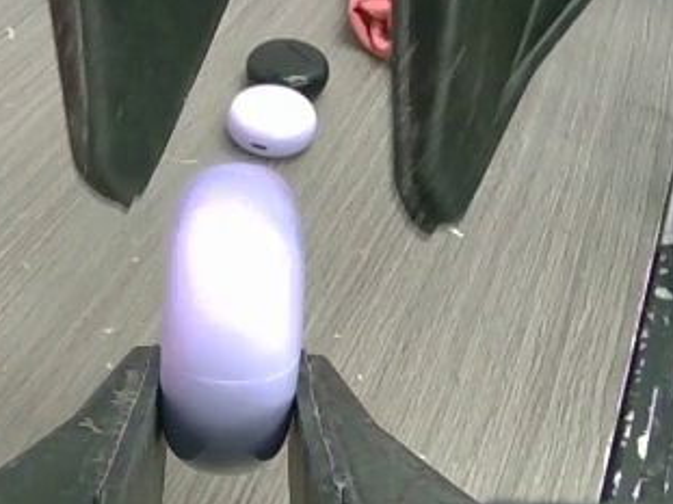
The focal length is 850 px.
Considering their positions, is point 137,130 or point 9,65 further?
point 9,65

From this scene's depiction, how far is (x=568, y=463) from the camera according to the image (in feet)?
1.185

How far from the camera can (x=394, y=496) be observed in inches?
3.31

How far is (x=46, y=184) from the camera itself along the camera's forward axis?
0.422 metres

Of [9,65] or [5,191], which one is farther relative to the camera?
[9,65]

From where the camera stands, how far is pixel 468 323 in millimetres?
406

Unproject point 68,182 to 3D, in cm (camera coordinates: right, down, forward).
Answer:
(-13.8, -3.6, 42.6)

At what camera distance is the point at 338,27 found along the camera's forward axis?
56.8 cm

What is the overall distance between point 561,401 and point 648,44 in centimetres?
33.1

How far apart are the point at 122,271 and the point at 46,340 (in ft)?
0.171

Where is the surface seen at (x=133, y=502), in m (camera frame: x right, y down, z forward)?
(-0.024, 0.029, 0.096)

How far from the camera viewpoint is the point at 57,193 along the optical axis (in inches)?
16.51

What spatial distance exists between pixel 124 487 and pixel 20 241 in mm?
332

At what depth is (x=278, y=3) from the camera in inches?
22.82

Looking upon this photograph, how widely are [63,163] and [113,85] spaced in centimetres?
32.6

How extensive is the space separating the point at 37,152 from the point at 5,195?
0.036 meters

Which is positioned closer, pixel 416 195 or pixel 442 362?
pixel 416 195

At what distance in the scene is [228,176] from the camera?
4.99 inches

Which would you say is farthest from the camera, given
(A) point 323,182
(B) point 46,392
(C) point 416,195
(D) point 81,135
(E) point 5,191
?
(A) point 323,182

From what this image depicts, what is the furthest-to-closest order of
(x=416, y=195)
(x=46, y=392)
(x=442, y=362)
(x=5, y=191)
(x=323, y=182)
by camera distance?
(x=323, y=182), (x=5, y=191), (x=442, y=362), (x=46, y=392), (x=416, y=195)

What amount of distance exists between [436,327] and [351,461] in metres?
0.309

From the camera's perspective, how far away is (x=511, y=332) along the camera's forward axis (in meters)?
0.407

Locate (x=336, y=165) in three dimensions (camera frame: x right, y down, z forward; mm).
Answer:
(-1, -47, 470)
